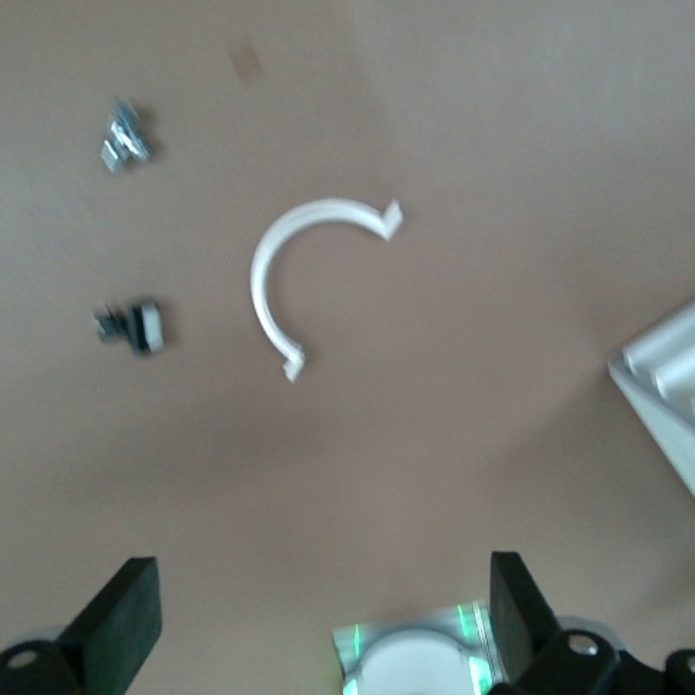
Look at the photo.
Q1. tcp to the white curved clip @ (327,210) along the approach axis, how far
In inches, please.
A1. The white curved clip @ (327,210): 15.0 in.

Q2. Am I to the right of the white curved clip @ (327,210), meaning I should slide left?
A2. yes

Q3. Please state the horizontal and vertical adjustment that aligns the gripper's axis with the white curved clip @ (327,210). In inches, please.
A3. The gripper should go 0.9 in left and 6.5 in up.

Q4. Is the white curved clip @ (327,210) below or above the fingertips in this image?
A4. In the image, the white curved clip @ (327,210) is above the fingertips.

